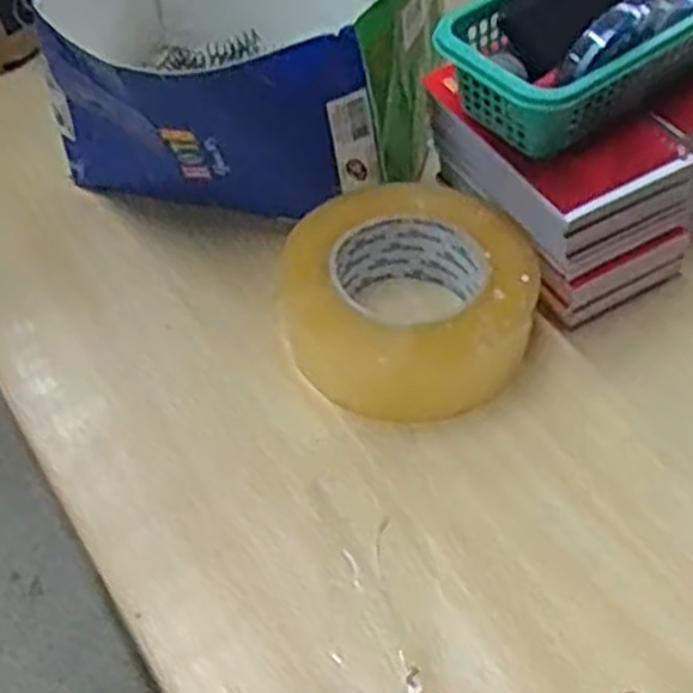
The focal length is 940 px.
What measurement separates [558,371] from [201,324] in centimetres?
20.4

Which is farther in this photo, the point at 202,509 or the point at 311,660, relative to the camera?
the point at 202,509

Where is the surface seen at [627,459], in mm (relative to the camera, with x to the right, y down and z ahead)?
(144, 58, 474)

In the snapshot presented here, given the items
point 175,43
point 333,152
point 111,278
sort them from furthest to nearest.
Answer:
1. point 175,43
2. point 111,278
3. point 333,152

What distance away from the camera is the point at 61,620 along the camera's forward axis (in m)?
1.426

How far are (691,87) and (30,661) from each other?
126.3 centimetres

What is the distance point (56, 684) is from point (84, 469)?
1024 mm

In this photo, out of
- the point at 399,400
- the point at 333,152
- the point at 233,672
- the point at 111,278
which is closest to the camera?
the point at 233,672

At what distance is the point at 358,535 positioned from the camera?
1.484 ft

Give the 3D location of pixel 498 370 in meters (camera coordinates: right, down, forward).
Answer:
(0.079, 0.013, 0.483)

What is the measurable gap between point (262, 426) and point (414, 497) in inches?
3.62

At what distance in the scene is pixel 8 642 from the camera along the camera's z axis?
1.428 m

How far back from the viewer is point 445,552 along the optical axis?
0.443m

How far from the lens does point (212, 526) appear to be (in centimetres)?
46.0

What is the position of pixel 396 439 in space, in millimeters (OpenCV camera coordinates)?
(26, 49, 487)

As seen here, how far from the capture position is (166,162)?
1.813 ft

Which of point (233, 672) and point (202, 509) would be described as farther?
point (202, 509)

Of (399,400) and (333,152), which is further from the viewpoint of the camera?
(333,152)

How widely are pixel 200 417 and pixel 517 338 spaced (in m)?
0.174

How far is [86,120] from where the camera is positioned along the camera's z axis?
22.79 inches

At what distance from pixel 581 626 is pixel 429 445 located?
117 millimetres

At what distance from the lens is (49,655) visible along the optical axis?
54.97 inches

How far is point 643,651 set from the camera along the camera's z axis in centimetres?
41.0
